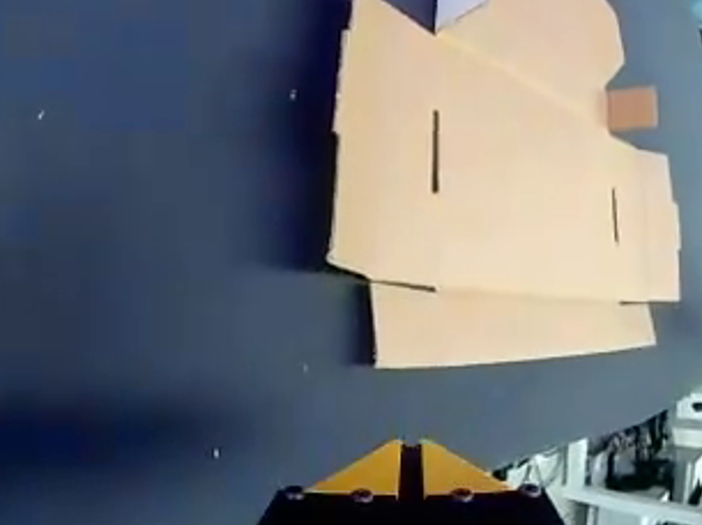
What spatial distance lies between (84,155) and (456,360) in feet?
0.616

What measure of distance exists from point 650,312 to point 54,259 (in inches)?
16.73

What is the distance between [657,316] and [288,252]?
35.8 centimetres

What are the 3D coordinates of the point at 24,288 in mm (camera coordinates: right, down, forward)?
(-109, 8, 135)

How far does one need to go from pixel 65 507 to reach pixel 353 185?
171mm

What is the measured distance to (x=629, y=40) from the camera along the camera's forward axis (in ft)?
1.331

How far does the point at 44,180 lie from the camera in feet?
0.463

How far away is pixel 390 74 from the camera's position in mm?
223

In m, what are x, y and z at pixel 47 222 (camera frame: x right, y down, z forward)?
(-0.103, -0.013, 0.141)

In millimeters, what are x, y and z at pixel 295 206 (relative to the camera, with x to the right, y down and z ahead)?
(-22, -23, 193)

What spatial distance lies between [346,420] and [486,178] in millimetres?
146

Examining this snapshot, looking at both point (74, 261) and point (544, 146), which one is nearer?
point (74, 261)

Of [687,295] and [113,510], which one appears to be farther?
[687,295]

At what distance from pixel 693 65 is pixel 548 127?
50.8cm

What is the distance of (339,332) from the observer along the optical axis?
0.200 metres

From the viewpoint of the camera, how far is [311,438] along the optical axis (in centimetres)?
18.9

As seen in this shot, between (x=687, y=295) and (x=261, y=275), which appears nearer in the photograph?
(x=261, y=275)

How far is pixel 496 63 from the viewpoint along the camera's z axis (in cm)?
26.9

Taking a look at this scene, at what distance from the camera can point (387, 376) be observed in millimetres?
212

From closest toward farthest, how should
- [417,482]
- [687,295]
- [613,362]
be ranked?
1. [417,482]
2. [613,362]
3. [687,295]

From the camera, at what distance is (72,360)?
143 millimetres

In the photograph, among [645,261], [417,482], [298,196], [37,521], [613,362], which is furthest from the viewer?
[645,261]

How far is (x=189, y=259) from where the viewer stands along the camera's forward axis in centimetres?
16.9
